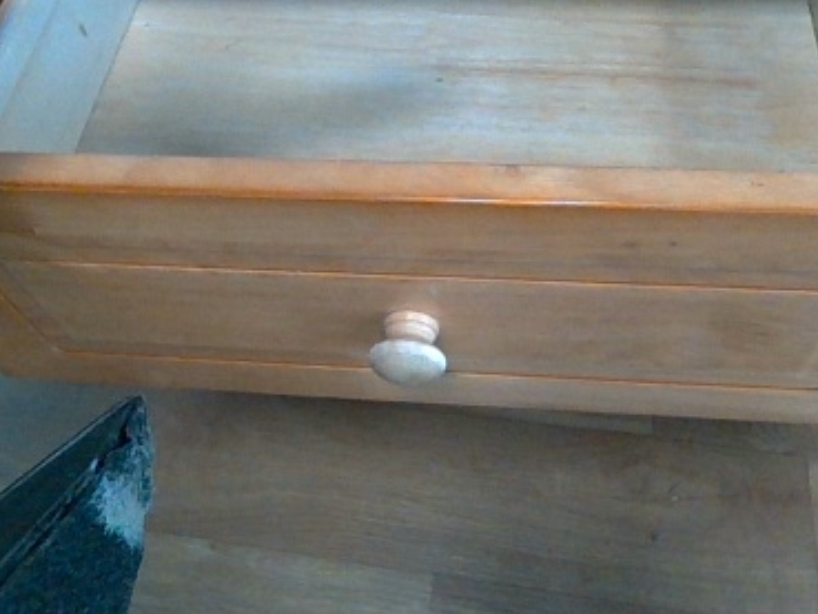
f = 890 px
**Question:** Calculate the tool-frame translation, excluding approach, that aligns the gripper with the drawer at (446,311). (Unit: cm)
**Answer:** You'd move 0.1 centimeters to the left and 9.8 centimeters down.

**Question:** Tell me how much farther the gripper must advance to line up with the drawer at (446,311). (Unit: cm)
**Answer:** The drawer at (446,311) is 15.6 centimeters ahead.

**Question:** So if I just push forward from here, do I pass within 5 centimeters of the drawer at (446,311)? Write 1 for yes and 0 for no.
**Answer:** 0

